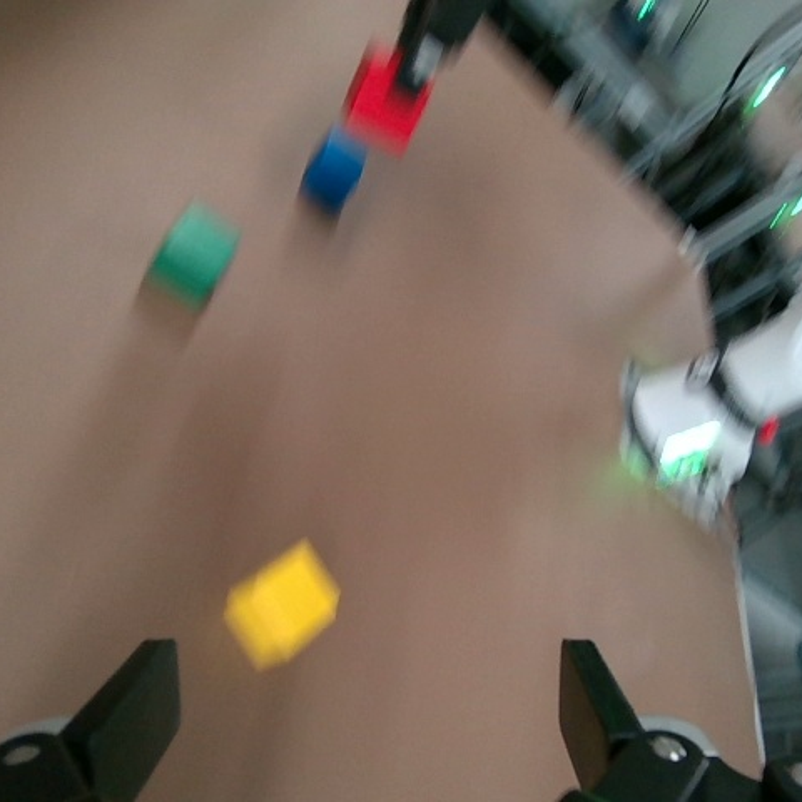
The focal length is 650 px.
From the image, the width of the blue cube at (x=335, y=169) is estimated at 5 cm.
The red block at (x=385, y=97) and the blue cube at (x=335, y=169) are 14 cm apart.
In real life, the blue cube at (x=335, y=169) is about 8 cm long.
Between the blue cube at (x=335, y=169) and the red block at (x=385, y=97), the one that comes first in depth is the red block.
